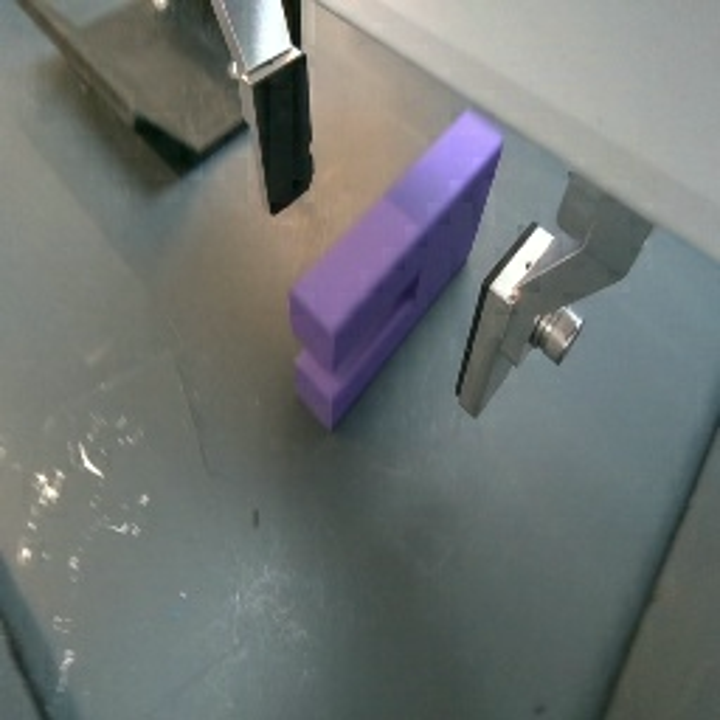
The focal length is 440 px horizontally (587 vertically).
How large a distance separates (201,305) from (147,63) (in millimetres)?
138

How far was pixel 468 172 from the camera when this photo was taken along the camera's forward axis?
0.17 meters

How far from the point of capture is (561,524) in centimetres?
16.8

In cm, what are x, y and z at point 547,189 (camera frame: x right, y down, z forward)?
(10.9, -7.1, 24.3)

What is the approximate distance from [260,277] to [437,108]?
0.464 ft

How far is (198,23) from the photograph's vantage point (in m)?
0.28

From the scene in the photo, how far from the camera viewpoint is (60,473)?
0.17 meters

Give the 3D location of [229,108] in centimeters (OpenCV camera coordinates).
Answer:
(-6.9, -10.6, 24.5)

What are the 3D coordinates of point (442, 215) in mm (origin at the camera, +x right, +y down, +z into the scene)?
(33, -40, 160)

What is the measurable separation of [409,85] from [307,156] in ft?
0.43

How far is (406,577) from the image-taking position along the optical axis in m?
0.16

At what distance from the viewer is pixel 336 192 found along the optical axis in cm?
23.2

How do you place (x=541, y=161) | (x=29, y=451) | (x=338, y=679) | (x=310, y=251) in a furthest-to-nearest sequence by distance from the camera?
(x=541, y=161)
(x=310, y=251)
(x=29, y=451)
(x=338, y=679)

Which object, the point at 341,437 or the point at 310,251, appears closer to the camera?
the point at 341,437

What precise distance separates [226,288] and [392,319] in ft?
0.26

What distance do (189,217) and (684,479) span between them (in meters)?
0.24

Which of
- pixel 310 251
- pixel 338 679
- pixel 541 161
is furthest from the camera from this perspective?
pixel 541 161

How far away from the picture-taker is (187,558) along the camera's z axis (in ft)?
0.51

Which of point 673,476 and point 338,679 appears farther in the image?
point 673,476

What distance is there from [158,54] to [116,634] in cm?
23.9

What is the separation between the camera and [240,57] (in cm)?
14.7

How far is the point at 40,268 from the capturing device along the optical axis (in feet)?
0.67

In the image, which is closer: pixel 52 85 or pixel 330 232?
pixel 330 232
